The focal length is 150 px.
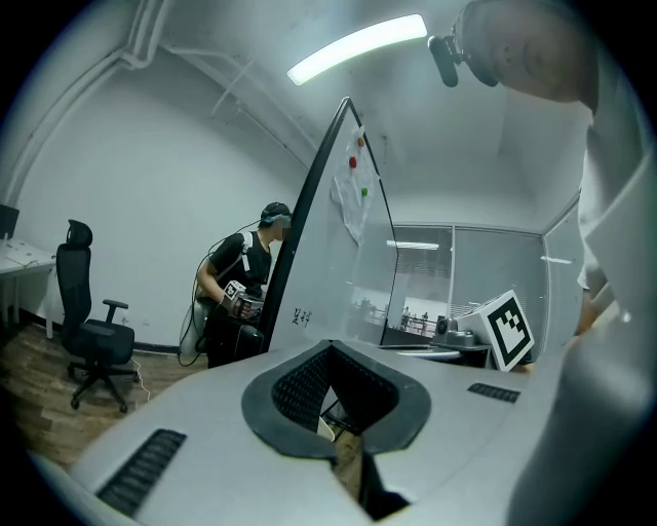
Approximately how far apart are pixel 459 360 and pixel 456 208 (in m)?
2.356

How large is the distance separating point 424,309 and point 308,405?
6.437ft

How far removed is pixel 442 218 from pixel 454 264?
63.1cm

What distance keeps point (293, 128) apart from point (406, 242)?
2.426m

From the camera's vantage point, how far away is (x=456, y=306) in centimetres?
141.6

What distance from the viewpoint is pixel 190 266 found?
4.747 feet

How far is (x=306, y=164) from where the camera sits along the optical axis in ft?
8.506

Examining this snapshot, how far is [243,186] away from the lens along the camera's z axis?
1843 mm

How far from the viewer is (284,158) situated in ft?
7.550

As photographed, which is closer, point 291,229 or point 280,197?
point 291,229

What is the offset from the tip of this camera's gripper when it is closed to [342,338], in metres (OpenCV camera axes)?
(0.032, 0.156, 0.308)

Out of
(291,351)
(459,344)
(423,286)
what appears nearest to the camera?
(291,351)

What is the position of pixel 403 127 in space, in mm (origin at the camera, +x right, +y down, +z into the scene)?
(1085, -1971, 1660)

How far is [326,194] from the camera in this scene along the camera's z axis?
275 millimetres

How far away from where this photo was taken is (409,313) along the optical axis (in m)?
1.693

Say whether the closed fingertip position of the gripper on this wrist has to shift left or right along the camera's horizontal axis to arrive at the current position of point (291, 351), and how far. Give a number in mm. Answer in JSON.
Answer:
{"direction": "left", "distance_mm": 32}

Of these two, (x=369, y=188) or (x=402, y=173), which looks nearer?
(x=369, y=188)

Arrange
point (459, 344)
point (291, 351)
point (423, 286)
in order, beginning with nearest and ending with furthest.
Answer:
point (291, 351) < point (459, 344) < point (423, 286)

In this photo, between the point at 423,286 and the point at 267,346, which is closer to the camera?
the point at 267,346

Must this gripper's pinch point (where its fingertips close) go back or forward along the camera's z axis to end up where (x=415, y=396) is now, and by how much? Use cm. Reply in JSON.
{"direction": "back", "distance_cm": 6.8}

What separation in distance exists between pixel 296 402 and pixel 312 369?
22 millimetres

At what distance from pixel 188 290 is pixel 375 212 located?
6.802 feet

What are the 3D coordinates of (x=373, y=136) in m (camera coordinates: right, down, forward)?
(0.690, -1.985, 1.930)

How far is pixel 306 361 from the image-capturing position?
0.266ft

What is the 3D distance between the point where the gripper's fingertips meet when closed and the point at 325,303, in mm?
210

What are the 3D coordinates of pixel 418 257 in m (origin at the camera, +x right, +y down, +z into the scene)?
(1.141, -0.100, 1.804)

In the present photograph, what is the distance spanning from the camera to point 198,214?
1.450 m
